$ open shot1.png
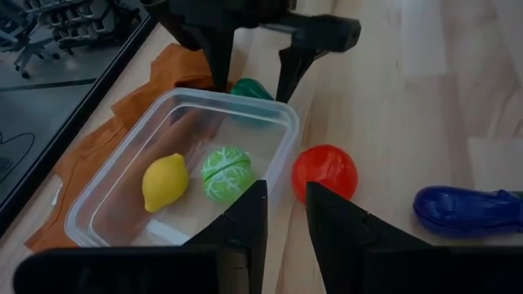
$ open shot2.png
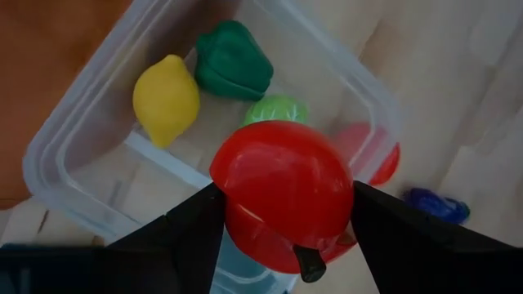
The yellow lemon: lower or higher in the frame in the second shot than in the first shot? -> Higher
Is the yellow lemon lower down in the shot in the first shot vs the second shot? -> Yes
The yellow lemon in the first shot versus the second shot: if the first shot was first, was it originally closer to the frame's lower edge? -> Yes
